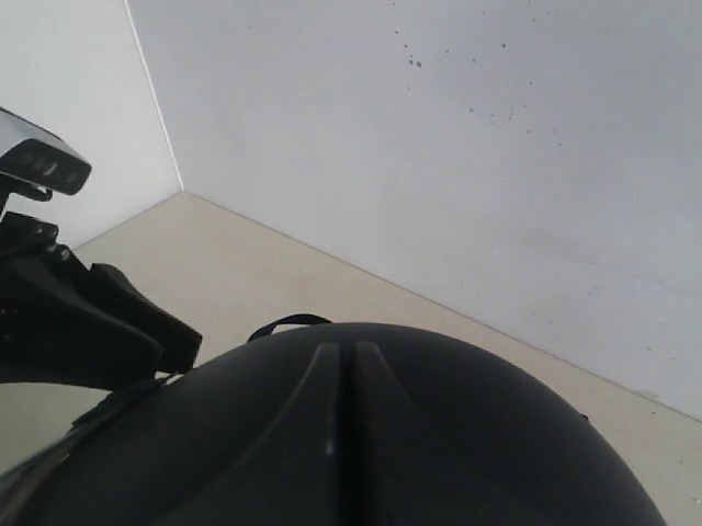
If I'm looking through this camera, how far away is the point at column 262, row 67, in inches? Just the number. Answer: 27.0
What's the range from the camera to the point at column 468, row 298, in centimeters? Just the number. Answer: 68.4
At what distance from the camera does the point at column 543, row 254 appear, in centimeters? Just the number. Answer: 57.2
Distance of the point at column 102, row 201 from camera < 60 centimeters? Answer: No
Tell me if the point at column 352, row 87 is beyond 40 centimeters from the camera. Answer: Yes
